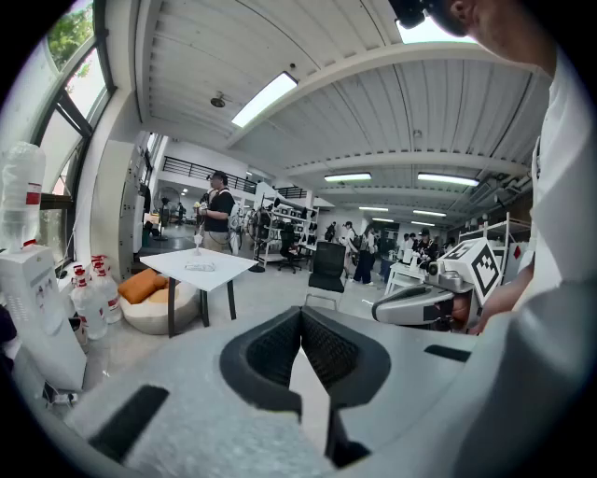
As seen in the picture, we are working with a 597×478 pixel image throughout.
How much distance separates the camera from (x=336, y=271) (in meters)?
2.158

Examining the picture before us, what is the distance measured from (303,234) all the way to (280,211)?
1163 mm

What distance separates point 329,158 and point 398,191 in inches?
99.72

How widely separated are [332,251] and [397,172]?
273.4cm

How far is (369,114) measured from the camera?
152.0 centimetres

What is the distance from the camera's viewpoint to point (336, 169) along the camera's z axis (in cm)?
347.3

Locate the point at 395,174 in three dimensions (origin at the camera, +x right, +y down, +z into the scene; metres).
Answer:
(2.499, -1.631, 3.024)

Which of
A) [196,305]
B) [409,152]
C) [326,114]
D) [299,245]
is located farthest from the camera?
[299,245]

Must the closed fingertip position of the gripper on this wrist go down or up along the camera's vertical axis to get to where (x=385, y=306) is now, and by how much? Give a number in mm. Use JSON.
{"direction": "down", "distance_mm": 35}

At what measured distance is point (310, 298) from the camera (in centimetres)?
237.0

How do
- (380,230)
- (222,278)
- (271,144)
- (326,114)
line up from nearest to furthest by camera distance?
(222,278)
(326,114)
(271,144)
(380,230)

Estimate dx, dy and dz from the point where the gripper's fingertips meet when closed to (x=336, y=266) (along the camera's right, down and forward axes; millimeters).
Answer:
(602, 411, 2059)

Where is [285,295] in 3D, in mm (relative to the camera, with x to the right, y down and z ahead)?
(-210, 1019, 2353)

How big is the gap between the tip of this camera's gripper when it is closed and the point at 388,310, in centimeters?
11.6

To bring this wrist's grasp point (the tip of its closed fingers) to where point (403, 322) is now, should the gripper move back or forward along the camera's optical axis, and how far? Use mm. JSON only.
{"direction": "forward", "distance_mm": 23}

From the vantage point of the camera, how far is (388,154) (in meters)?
2.277

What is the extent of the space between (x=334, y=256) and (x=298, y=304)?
96.6 centimetres

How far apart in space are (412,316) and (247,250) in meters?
4.543

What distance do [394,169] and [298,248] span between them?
3.255 metres

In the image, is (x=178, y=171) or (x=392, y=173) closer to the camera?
(x=392, y=173)

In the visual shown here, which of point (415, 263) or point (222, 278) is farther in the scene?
point (415, 263)

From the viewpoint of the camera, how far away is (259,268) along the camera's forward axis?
130.39 inches

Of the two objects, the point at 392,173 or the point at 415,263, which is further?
the point at 392,173

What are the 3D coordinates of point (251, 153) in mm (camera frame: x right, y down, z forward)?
(-1239, -2238, 3332)

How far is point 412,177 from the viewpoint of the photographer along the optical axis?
2.896 metres

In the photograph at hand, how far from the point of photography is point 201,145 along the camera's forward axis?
8.003ft

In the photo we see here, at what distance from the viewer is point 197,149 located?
5553 millimetres
